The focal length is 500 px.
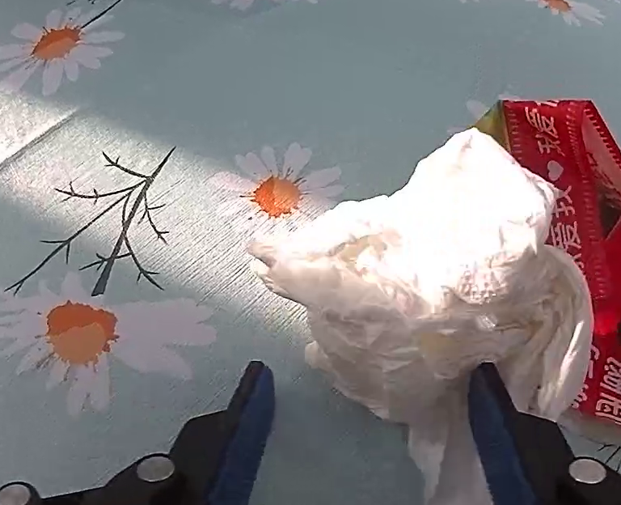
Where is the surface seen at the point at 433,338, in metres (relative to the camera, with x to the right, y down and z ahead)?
(0.025, 0.018, 0.100)

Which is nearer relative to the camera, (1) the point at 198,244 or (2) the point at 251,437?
(2) the point at 251,437

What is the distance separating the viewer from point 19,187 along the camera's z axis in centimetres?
15.1

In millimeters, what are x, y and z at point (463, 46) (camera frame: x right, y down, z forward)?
(70, -97, 212)

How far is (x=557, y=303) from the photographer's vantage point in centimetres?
10.6

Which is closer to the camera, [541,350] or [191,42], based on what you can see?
[541,350]

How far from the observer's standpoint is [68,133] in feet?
0.535

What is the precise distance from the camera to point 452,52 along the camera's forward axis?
0.208 m

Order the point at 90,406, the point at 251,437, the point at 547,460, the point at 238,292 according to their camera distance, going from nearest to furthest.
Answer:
the point at 547,460
the point at 251,437
the point at 90,406
the point at 238,292

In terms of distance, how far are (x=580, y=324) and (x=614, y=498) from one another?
0.051 meters

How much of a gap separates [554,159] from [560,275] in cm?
4.6

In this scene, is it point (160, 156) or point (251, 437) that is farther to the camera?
point (160, 156)

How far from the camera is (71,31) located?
19.0 cm

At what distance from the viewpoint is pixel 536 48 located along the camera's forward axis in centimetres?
22.1

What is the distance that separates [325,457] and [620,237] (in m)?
0.113

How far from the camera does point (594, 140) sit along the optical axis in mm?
125

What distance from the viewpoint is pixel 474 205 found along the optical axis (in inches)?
3.87

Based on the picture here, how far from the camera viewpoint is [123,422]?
121 mm

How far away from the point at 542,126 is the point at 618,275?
5.5cm

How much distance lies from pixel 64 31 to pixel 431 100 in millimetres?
166

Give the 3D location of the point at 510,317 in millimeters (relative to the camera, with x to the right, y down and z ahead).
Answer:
(43, 14, 102)

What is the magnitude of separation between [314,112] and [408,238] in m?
0.096

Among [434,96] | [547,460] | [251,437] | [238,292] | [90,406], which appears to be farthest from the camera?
[434,96]
